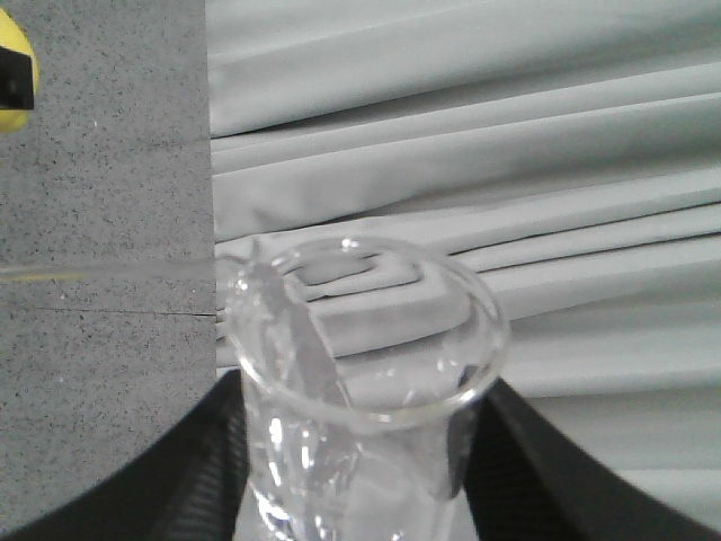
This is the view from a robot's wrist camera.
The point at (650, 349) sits 53.3 centimetres from the camera.
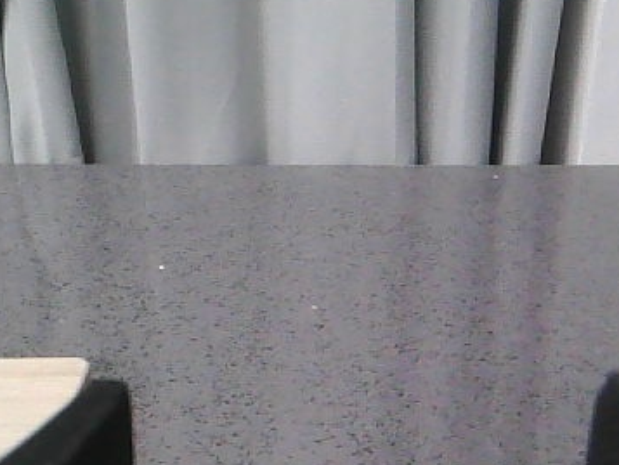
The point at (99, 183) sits 72.8 centimetres from the camera.
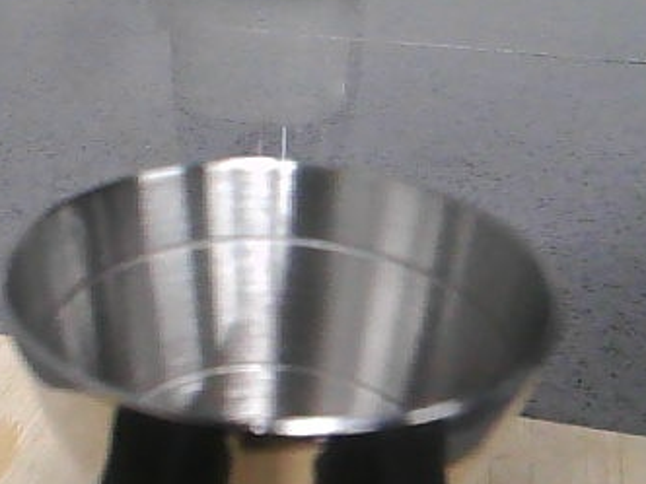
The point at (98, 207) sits 9.2 centimetres from the camera.
